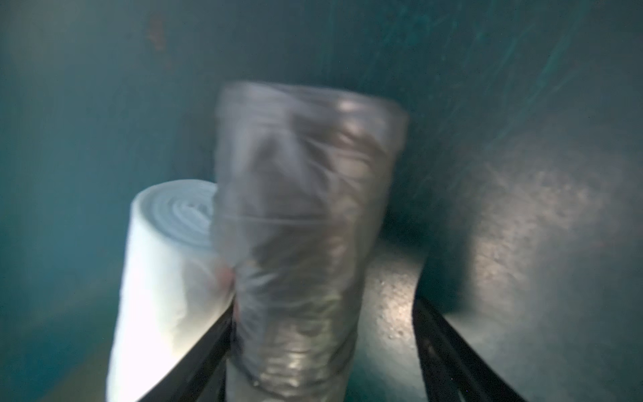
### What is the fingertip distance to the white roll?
approximately 0.06 m

